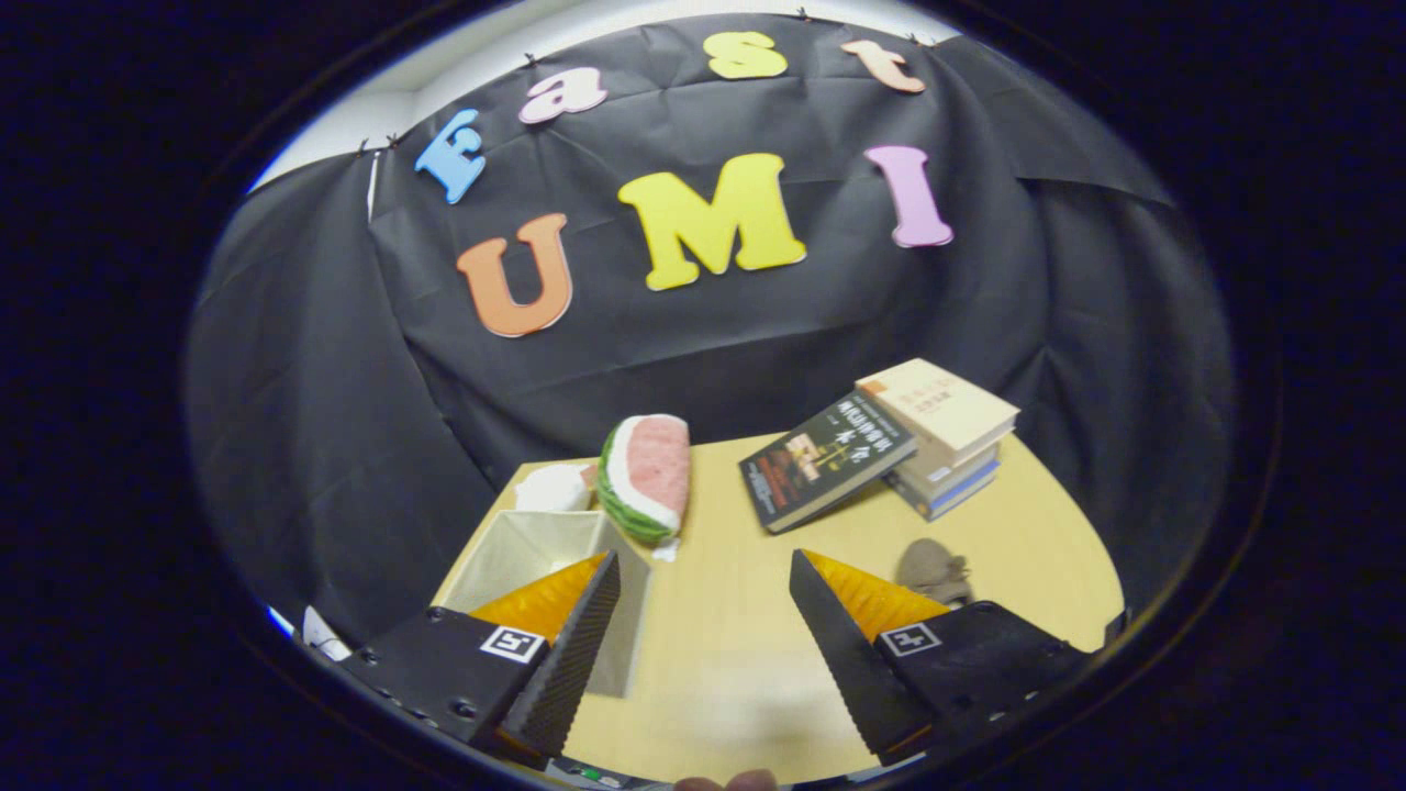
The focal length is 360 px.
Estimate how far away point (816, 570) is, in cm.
11.7
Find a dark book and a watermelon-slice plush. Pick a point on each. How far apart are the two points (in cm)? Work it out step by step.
Dark book: at (847, 446), depth ≈ 51.1 cm
Watermelon-slice plush: at (642, 474), depth ≈ 52.9 cm
Offset in the image plane ≈ 31.9 cm
Depth offset = 52.9 - 51.1 = 1.8 cm
Straight-line distance = √(offset in the image plane² + depth offset²) = √(31.9² + 1.8²) = 32.0 cm
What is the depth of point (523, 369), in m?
0.824
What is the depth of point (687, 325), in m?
0.764
